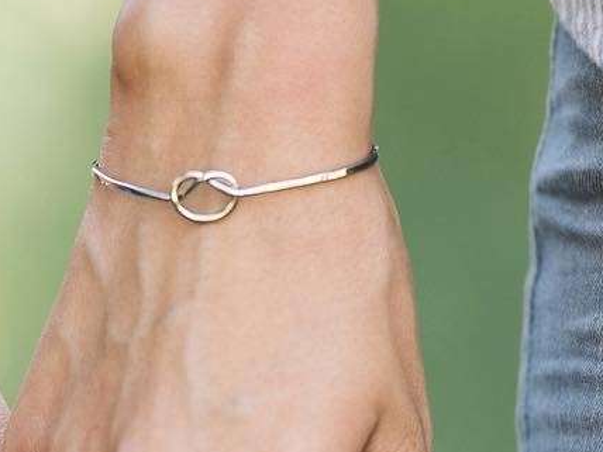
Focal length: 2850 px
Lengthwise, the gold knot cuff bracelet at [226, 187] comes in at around 60mm.
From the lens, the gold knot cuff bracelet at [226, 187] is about 615mm away.
